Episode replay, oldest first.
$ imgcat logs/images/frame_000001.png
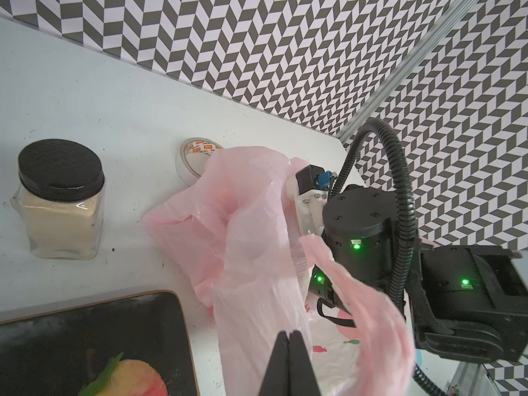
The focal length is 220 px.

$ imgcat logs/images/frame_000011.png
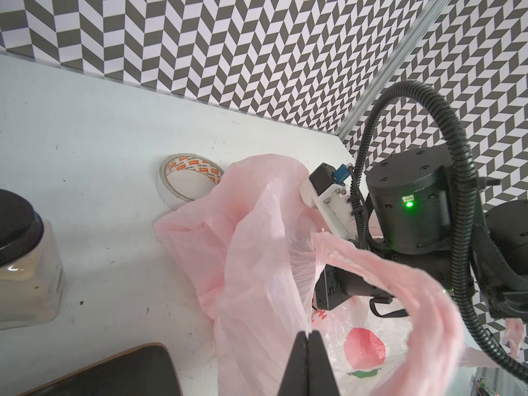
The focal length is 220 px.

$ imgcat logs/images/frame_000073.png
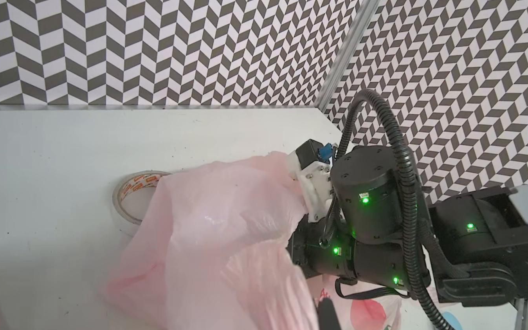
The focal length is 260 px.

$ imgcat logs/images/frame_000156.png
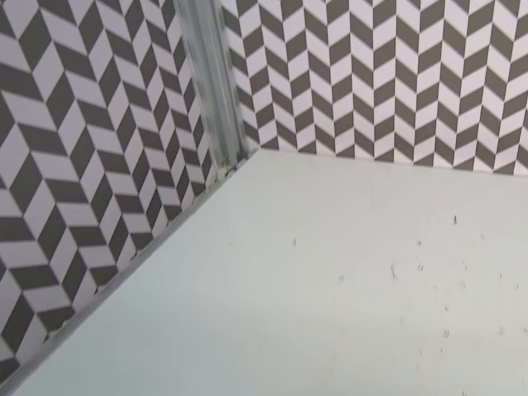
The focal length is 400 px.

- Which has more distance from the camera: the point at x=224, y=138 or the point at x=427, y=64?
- The point at x=224, y=138
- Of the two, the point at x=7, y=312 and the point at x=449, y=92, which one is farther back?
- The point at x=449, y=92
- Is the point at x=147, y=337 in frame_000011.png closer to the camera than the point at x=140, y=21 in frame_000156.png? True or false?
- True
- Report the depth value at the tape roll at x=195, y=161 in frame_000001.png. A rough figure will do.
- About 377 mm
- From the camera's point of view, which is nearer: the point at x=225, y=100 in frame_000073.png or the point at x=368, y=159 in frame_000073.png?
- The point at x=368, y=159 in frame_000073.png
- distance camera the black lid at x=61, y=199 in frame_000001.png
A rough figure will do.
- About 165 mm
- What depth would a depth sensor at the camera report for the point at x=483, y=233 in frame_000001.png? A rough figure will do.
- About 527 mm
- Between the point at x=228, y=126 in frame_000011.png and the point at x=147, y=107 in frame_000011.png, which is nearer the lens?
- The point at x=147, y=107 in frame_000011.png
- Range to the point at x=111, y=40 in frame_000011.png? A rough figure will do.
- About 396 mm
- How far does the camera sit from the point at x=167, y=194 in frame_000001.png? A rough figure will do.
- About 320 mm
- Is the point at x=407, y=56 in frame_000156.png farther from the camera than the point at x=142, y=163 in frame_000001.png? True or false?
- True
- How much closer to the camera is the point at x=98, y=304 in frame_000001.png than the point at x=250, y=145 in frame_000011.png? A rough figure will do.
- 274 mm
